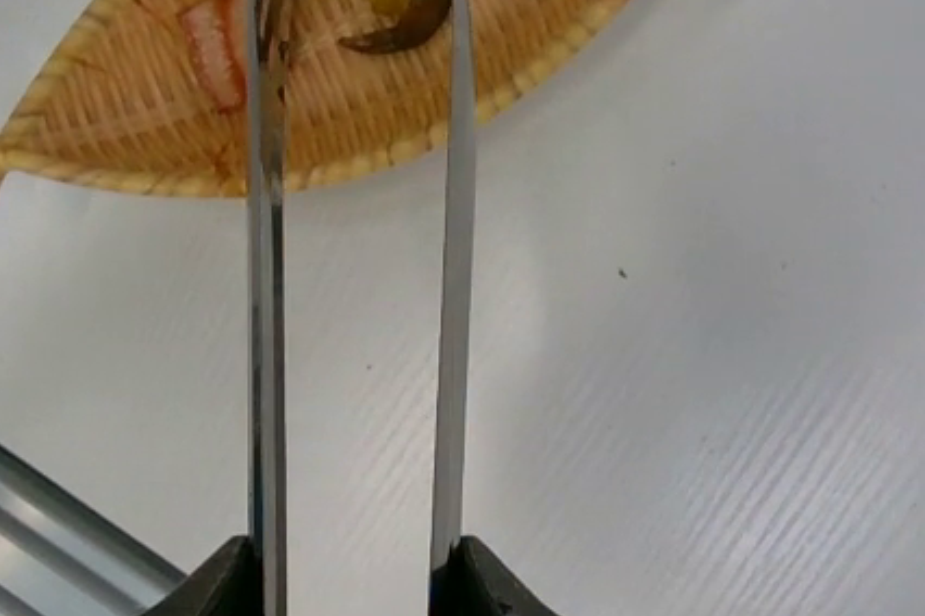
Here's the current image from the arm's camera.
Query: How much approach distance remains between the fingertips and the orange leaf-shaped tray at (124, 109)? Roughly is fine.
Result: 182 mm
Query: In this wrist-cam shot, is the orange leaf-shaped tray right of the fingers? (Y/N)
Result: N
